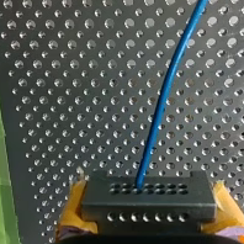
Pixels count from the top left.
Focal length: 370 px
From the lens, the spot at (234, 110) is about 39.0 centimetres away.
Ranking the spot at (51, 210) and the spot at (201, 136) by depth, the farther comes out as the spot at (51, 210).
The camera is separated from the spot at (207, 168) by 42.2 centimetres.
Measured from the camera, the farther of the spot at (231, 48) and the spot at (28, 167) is the spot at (28, 167).
